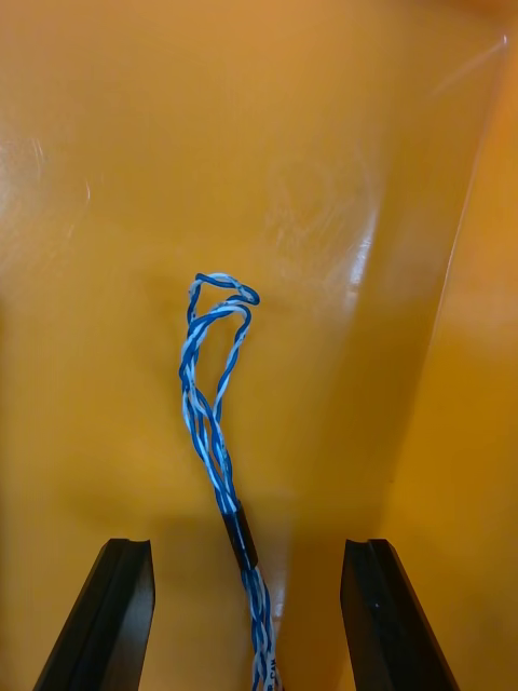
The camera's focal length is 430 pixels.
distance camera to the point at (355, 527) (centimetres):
12.6
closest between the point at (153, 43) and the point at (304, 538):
point at (153, 43)
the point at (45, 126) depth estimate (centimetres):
9.7
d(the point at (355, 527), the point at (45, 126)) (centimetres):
13.4
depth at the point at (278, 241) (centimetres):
11.0
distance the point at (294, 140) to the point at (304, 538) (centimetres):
10.9
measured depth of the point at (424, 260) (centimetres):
11.7
